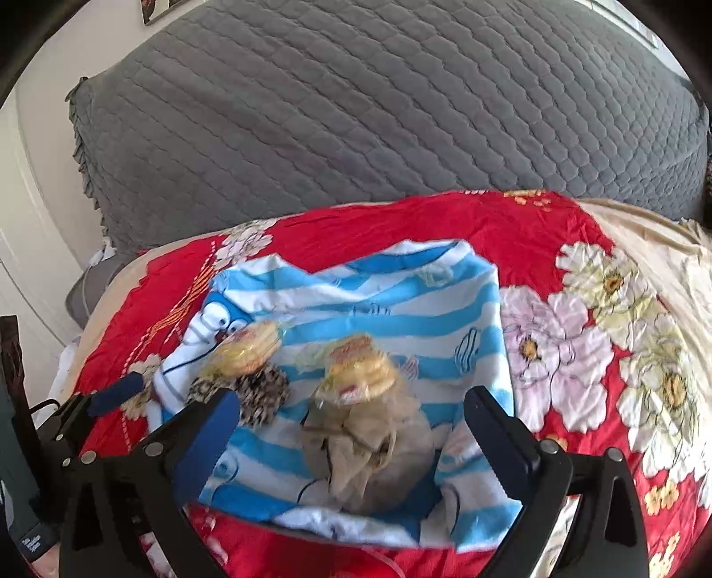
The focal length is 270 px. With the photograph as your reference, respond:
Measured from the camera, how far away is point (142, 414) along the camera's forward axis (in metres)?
0.228

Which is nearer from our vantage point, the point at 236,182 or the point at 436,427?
the point at 436,427

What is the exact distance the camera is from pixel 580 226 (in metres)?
0.271

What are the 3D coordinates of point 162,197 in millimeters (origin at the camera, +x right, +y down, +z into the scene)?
(-435, -258, 468)

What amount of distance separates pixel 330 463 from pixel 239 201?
0.517 metres

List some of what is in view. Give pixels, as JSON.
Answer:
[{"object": "beige mesh pouch", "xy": [370, 449]}]

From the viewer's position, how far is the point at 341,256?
0.338 meters

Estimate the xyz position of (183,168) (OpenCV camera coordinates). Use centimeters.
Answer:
(-35.8, -29.9, 43.3)

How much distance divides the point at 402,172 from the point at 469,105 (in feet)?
0.618

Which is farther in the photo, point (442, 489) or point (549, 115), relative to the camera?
point (549, 115)

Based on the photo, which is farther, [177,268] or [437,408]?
[177,268]

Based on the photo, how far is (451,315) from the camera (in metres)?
0.236

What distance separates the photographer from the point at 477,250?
291mm

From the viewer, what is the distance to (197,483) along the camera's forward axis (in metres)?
0.064

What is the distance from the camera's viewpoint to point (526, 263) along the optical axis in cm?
26.1

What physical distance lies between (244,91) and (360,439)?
0.552 m

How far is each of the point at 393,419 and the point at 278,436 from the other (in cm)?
9.8

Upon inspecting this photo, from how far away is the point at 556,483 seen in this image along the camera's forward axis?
48 mm
